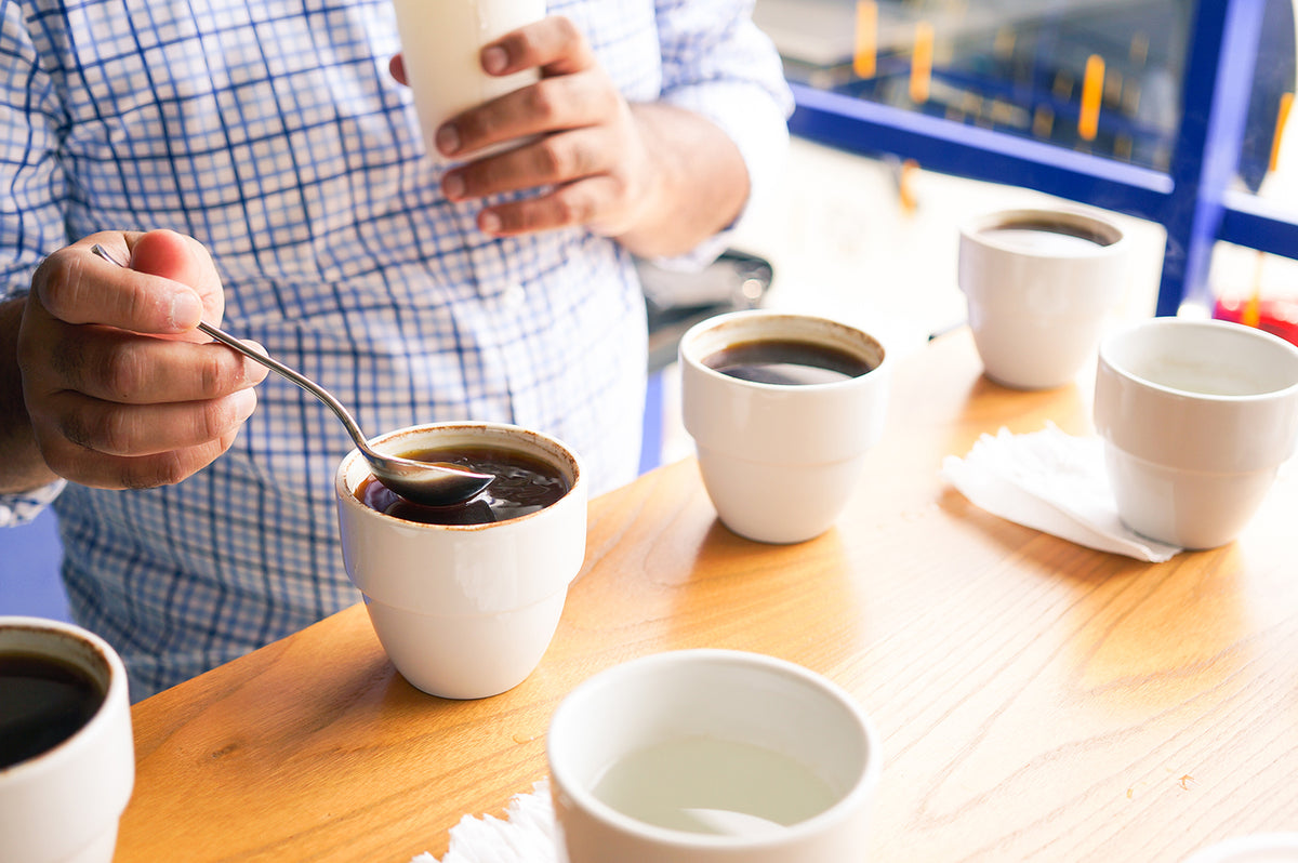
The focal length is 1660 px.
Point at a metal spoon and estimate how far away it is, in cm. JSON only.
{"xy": [387, 468], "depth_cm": 59.1}
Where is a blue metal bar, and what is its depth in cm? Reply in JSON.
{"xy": [979, 151], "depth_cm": 112.5}
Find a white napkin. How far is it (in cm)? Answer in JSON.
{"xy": [1049, 488], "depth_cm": 71.5}
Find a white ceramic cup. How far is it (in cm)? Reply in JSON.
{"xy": [463, 569], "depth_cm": 56.8}
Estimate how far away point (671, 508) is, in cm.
71.7
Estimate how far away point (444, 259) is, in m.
0.807
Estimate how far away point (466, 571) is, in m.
0.568
